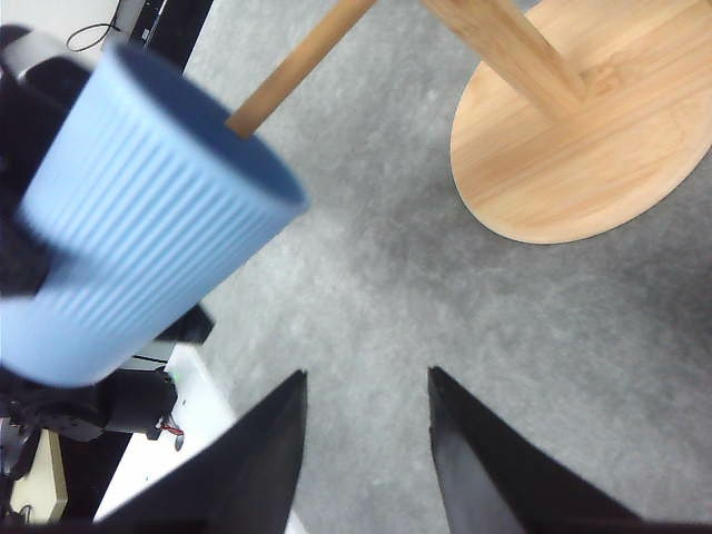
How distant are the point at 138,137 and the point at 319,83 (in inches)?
15.38

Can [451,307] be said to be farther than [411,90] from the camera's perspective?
No

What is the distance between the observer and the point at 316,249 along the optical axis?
16.42 inches

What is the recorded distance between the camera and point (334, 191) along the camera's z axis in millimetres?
423

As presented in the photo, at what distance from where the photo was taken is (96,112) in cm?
13.3

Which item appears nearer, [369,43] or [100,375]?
[100,375]

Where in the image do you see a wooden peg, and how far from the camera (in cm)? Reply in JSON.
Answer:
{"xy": [295, 67], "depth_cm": 18.0}

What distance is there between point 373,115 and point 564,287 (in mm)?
229

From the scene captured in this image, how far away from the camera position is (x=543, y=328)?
10.00 inches

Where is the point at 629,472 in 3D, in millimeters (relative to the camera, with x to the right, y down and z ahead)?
(109, 86, 210)

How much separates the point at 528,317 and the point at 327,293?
0.172 meters

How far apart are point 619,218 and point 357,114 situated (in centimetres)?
25.4

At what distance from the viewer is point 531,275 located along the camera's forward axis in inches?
10.52

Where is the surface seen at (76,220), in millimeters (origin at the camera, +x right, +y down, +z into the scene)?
(-84, -13, 147)

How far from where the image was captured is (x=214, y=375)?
19.01 inches

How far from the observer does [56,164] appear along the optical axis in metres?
0.145

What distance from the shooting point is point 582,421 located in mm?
229

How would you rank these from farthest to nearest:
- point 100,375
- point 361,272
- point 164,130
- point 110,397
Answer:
point 110,397
point 361,272
point 100,375
point 164,130
